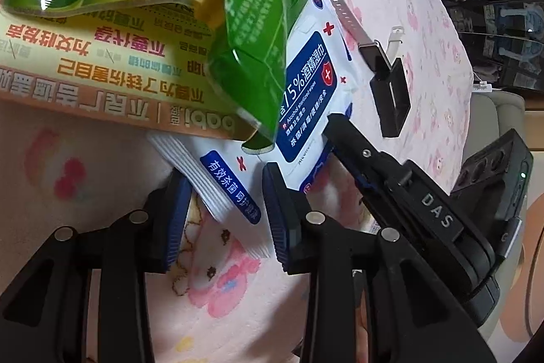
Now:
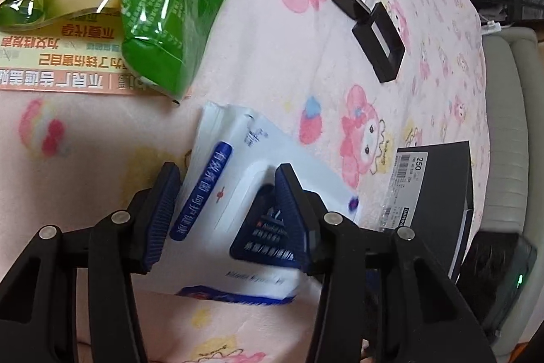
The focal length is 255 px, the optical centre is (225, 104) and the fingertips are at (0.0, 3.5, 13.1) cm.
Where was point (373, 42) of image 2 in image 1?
[388, 99]
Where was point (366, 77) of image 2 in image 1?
[372, 130]
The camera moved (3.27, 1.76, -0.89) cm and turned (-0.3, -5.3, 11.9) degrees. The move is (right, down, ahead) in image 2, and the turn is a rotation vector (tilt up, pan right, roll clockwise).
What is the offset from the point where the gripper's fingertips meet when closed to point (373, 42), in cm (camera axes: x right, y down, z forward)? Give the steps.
Match in image 1: (388, 99)
Lens distortion: significant, but it mostly cancels in the depth
Corrected for the turn = (388, 99) rotated by (0.3, 5.3, -11.9) degrees = (418, 59)
Parallax in x = 418 − 373 = 45 px
Pixels from centre = 418 − 225 = 193 px
Depth = (focal length × move right − pixels from centre × move ahead) ÷ parallax = (255 × 3.27 − 193 × (-0.89)) ÷ 45 = (833.85 − (-171.77)) ÷ 45 = 1005.62 ÷ 45 = 22.3 cm
Right of the camera ≈ 15.1 cm
Down from the camera ≈ -6.4 cm
From the fingertips = (right, down, depth) − fingertips = (15.1, -6.4, 22.3) − (0.0, 3.5, 13.1) = (15.1, -9.9, 9.2) cm
Between the fingers? no
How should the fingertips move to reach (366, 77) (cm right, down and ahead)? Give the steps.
Match in image 1: (372, 130)
Lens distortion: too large to triangulate
Depth by eye ≈ 22.0 cm
Right of the camera ≈ 13.7 cm
Down from the camera ≈ -2.7 cm
From the fingertips = (right, down, depth) − fingertips = (13.7, -2.7, 22.0) − (0.0, 3.5, 13.1) = (13.7, -6.2, 8.9) cm
Between the fingers? no
